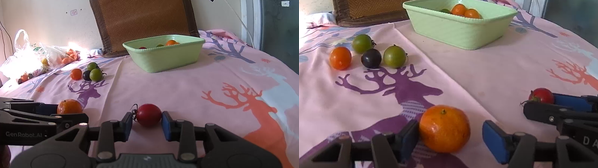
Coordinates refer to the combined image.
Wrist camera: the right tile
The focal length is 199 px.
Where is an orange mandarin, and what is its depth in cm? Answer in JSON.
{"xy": [445, 129], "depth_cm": 13.3}
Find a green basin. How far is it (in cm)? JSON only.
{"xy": [459, 23], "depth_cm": 26.8}
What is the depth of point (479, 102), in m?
0.194
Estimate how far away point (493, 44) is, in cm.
33.3
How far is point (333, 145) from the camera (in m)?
0.080
